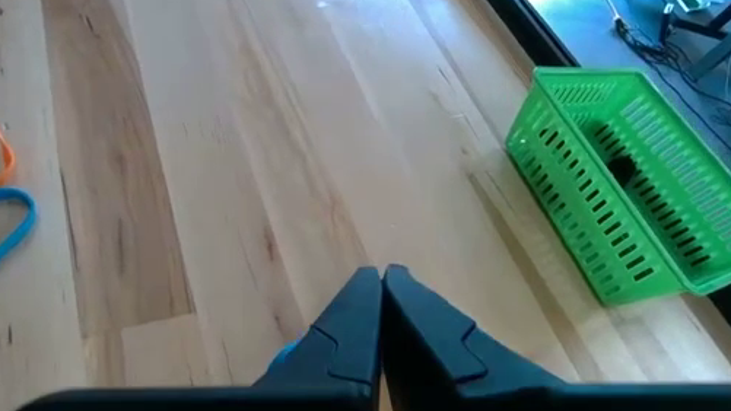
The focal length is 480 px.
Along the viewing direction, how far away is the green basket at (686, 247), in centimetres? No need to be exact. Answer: 31
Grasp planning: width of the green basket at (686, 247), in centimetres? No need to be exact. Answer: 14
